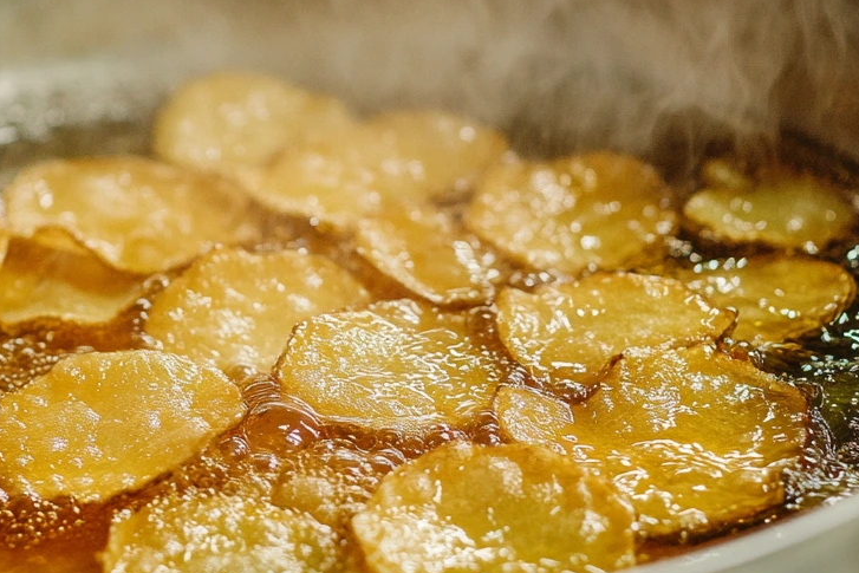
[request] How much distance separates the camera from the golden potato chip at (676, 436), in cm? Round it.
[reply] Roughly 38 centimetres.
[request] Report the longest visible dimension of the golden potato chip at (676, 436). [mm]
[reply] Roughly 58 millimetres.
